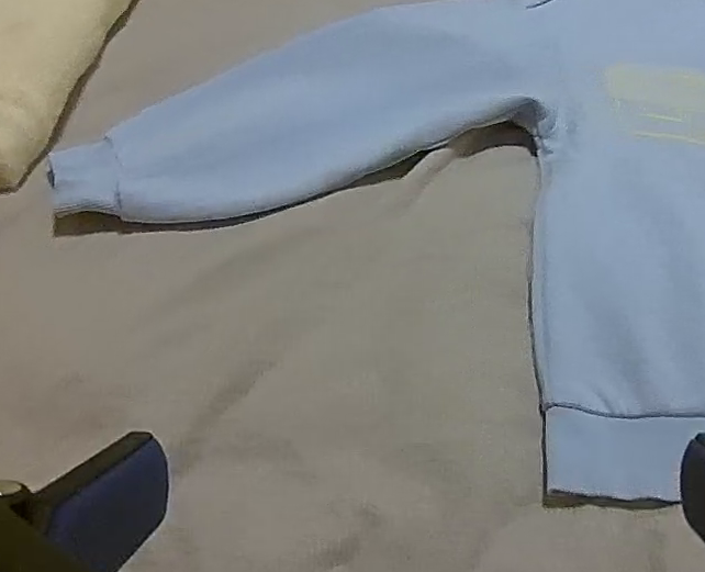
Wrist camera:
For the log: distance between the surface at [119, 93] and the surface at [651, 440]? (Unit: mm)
A string stretched from the surface at [119, 93] to the surface at [651, 440] would measure 506 mm.
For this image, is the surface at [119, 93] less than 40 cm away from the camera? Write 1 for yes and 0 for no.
0
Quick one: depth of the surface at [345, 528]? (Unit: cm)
The surface at [345, 528] sits 43.8 cm from the camera.
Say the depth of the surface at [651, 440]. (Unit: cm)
The distance between the lens and the surface at [651, 440] is 44.1 cm.
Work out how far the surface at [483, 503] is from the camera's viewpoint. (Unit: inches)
The surface at [483, 503] appears at a camera distance of 17.3 in.
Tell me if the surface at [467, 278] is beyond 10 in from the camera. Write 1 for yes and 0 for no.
1
